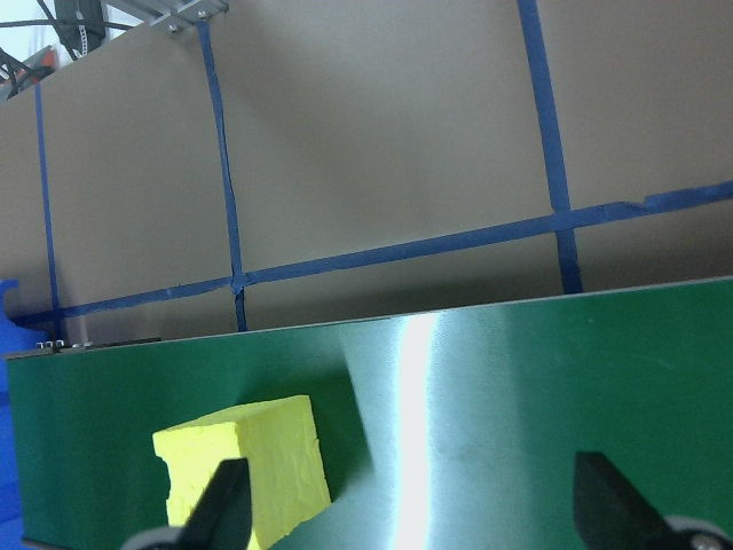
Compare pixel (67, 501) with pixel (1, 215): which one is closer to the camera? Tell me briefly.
Between pixel (1, 215) and pixel (67, 501), the nearer to the camera turns out to be pixel (67, 501).
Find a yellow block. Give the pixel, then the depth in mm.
(283, 468), 265 millimeters
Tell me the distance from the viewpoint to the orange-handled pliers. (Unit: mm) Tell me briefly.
I can't tell, because I don't see any orange-handled pliers.
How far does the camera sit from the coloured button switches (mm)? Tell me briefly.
I don't see the coloured button switches anywhere in the frame.
